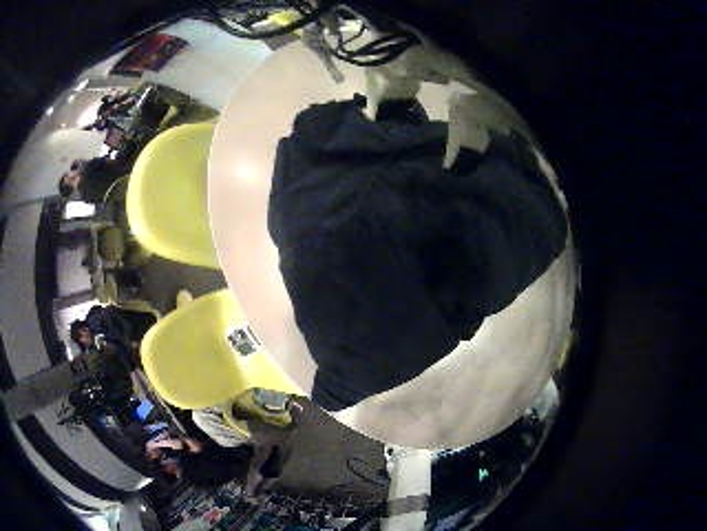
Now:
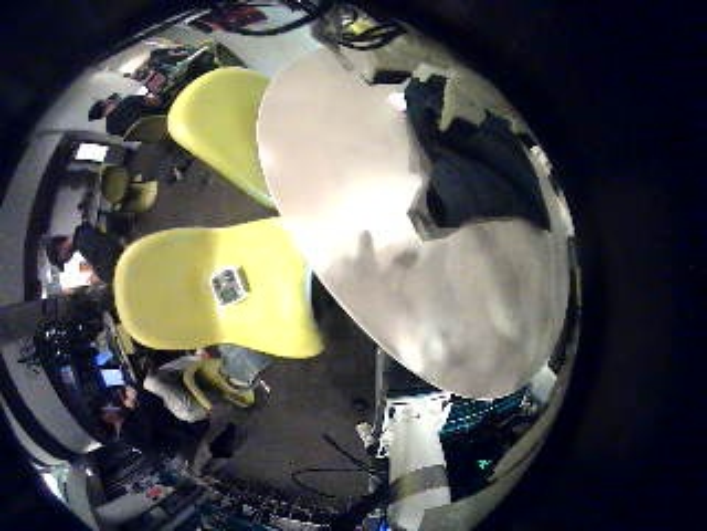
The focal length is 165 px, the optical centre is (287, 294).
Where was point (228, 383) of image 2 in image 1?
[264, 409]
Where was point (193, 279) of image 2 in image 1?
[211, 341]
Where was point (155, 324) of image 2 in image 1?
[188, 389]
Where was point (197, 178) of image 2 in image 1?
hidden
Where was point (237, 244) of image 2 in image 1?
[241, 303]
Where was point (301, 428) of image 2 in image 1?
[338, 439]
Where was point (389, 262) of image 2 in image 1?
hidden
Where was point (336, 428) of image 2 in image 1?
hidden
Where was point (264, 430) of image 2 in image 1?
[304, 445]
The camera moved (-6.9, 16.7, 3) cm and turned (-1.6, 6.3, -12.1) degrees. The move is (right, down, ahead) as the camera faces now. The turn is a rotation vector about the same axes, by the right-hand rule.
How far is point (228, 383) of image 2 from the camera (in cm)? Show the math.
In image 1: (264, 409)
Lens distortion: too large to triangulate
Depth by eye: about 117.9 cm
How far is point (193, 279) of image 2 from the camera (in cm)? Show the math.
In image 1: (211, 341)
Lens distortion: too large to triangulate
Depth by eye: about 62.1 cm
